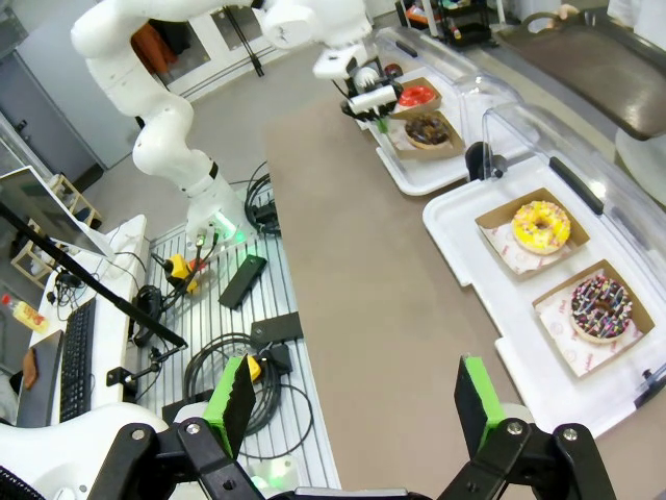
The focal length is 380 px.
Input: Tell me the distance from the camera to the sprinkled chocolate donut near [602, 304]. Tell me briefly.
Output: Looks like 40.5 centimetres.
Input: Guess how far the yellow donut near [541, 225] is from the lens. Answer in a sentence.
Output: It's roughly 52.0 centimetres from the lens.
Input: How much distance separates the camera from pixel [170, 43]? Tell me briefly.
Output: 338.8 centimetres.
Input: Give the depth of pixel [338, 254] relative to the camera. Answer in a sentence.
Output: It's 67.2 centimetres away.
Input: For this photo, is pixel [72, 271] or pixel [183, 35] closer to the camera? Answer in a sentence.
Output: The closer one is pixel [72, 271].
